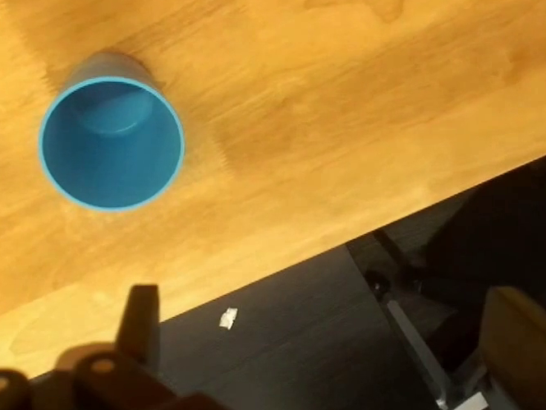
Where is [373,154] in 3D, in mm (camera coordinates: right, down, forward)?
(72, -37, 455)

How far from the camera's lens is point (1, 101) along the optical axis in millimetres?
368

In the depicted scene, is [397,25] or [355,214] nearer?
[397,25]

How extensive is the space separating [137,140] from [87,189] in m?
0.060

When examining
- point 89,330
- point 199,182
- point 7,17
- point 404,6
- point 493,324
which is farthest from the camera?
point 89,330

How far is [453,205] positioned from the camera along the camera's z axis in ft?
4.783

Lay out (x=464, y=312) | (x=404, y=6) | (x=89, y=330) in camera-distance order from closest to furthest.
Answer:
1. (x=404, y=6)
2. (x=89, y=330)
3. (x=464, y=312)

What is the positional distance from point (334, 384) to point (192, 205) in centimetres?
61.2

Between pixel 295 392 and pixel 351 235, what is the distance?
531 mm

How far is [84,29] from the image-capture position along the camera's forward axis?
1.184 ft

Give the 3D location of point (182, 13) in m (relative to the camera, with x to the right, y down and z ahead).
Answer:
(-0.056, -0.117, 0.371)

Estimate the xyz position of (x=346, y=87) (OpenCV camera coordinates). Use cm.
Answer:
(4.9, -8.0, 42.3)

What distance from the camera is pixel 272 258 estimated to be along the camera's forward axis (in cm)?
48.0

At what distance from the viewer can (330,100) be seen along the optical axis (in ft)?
1.395

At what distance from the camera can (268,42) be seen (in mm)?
394

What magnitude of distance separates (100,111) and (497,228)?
3.808 ft

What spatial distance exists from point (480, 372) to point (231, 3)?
1.366 meters

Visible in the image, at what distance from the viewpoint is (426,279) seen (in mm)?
1447

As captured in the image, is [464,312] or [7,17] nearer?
[7,17]

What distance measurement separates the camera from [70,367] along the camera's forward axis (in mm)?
111

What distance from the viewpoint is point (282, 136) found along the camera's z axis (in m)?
0.430

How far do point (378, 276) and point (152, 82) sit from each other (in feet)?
4.004

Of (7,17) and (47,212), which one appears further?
(47,212)
